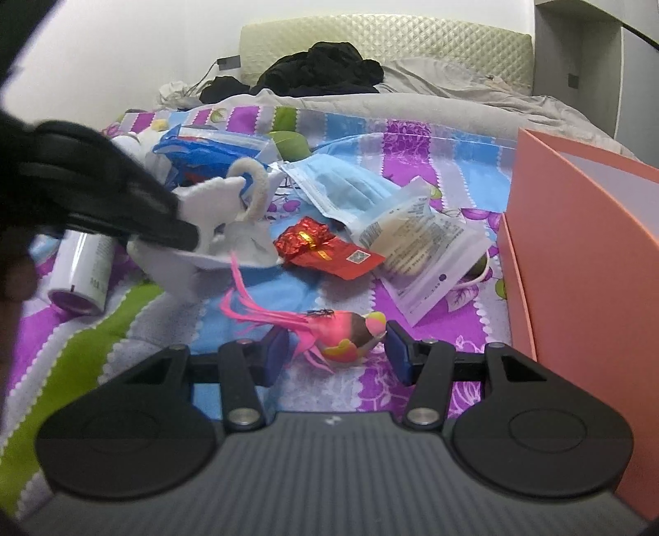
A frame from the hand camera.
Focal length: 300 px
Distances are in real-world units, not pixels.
Going straight from point (311, 297) to point (452, 91) covers 864 mm.
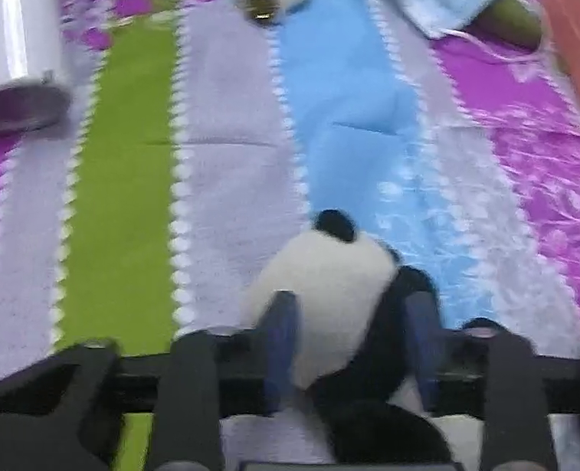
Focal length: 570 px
Going straight from point (483, 44) to point (203, 234) covers 265 mm.
